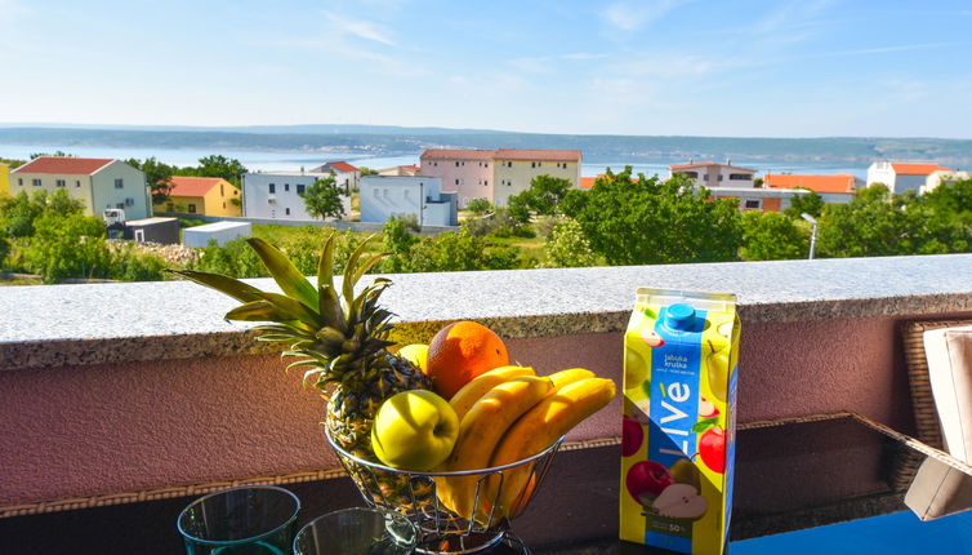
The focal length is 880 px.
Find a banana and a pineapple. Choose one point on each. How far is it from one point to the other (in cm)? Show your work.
Banana: pixel (485, 440), depth ≈ 78.4 cm
Pineapple: pixel (333, 347), depth ≈ 79.2 cm
Offset in the image plane ≈ 16.0 cm
Depth offset = 79.2 - 78.4 = 0.8 cm
Straight-line distance = sqrt(offset in the image plane^2 + depth offset^2) = sqrt(16.0^2 + 0.8^2) = 16.0 cm
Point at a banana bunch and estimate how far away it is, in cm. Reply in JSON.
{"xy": [512, 434], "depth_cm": 80.2}
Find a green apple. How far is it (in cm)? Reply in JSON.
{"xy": [414, 430], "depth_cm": 73.7}
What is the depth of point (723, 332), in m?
0.83
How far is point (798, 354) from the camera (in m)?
1.31
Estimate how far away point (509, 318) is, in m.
1.09
